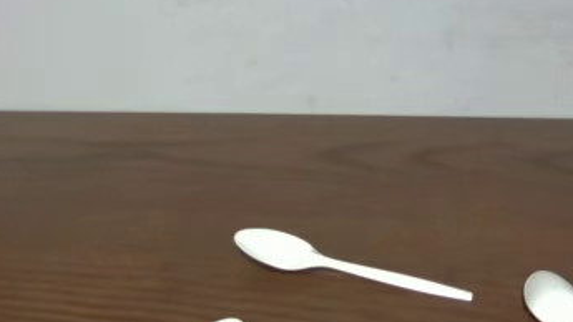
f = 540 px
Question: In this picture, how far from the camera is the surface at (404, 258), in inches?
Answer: 15.2

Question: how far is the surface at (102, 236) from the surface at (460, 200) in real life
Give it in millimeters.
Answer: 296

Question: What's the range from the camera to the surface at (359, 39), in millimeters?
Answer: 570

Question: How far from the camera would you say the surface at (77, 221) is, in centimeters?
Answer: 44.6

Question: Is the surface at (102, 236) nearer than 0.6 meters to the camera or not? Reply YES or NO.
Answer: YES

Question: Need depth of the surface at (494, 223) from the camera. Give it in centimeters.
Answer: 42.1

